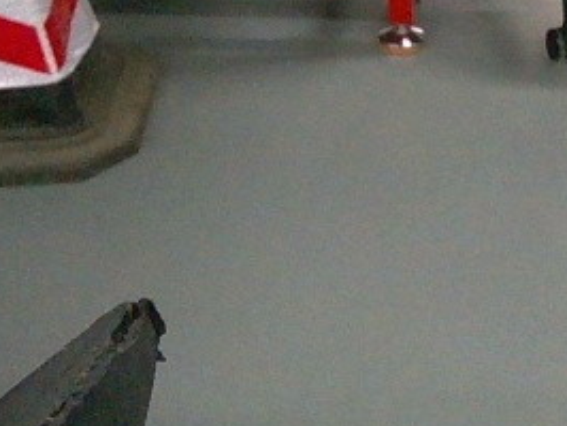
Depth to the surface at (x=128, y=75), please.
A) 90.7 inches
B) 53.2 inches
B
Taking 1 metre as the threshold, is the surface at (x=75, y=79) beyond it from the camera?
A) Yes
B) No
A
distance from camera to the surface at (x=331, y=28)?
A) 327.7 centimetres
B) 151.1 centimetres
B
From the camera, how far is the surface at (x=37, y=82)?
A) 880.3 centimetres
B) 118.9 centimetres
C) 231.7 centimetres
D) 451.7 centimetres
B
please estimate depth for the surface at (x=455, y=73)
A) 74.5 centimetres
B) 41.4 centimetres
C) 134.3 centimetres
C
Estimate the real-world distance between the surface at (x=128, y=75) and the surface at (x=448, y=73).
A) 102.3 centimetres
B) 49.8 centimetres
B
